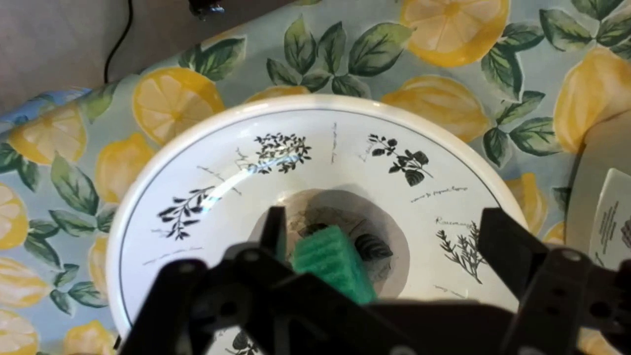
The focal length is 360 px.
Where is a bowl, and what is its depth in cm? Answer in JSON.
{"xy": [336, 157], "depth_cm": 29.2}
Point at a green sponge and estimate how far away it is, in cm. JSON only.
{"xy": [327, 258], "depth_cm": 27.4}
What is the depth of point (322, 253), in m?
0.279
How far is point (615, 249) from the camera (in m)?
0.251
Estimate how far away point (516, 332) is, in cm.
7.5
